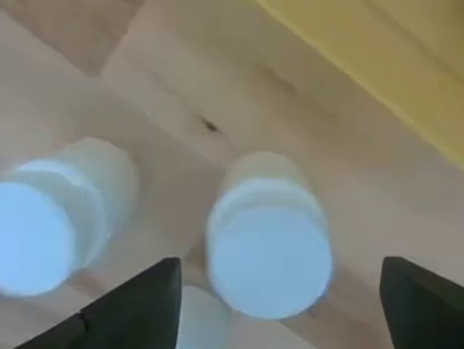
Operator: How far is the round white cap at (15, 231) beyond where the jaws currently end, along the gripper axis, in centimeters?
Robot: Around 2.0 centimeters to go.
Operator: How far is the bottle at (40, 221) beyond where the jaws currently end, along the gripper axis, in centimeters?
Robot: Around 2.1 centimeters to go.
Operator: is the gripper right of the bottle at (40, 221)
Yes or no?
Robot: yes
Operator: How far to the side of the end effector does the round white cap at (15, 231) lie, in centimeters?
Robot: 7.5 centimeters to the left, more or less.
